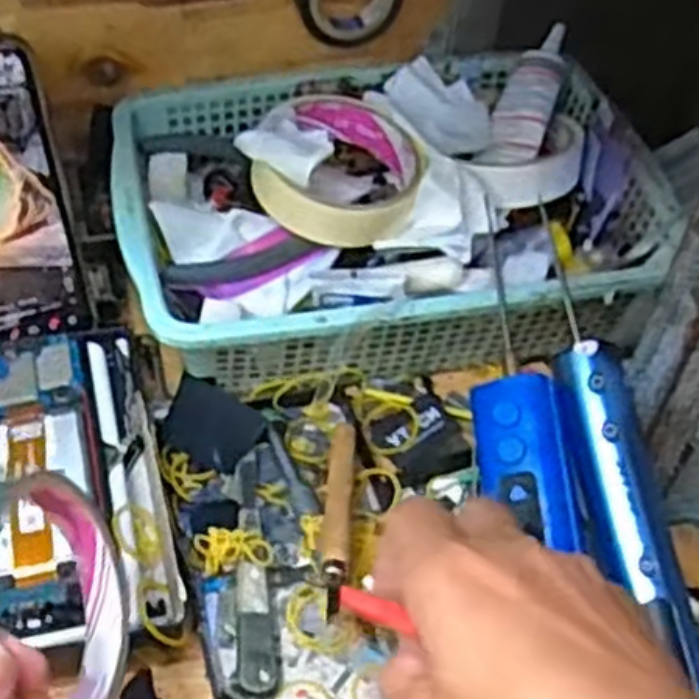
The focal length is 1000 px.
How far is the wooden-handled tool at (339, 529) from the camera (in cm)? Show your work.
Edges: (343, 419), (329, 617)
True size across the view ~ 8.7 cm
Size in the image = sqrt((343 - 329)**2 + (617 - 419)**2) = 198 px
Depth = focal length * true size / size in the image = 1000 * 8.7 / 198 = 43.9 cm
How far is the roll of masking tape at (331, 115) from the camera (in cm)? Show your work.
Edges: (284, 104), (421, 182)
True size across the view ~ 8.4 cm
Size in the image = sqrt((421 - 284)**2 + (182 - 104)**2) = 158 px
Depth = focal length * true size / size in the image = 1000 * 8.4 / 158 = 53.2 cm
